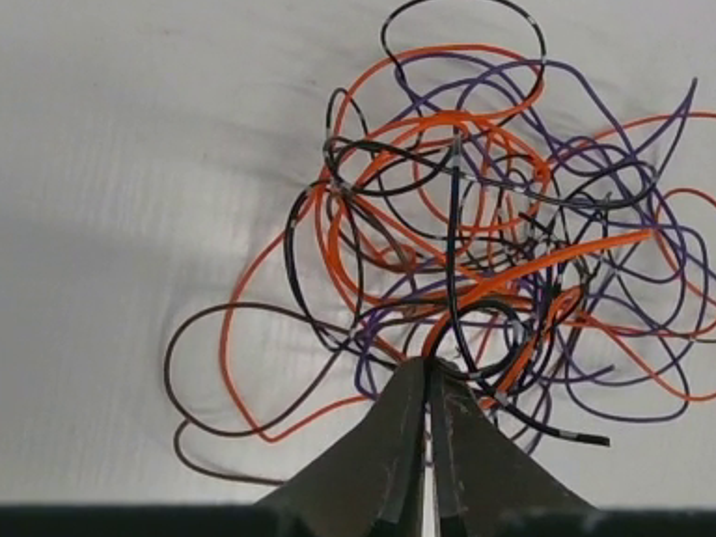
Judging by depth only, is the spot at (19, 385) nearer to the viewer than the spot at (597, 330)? yes
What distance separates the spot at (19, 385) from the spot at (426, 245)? 14.7 cm
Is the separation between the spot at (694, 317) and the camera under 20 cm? no
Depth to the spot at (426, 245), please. 27.9 cm
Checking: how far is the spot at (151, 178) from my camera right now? 25.7 cm
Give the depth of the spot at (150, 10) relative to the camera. 25.4 cm
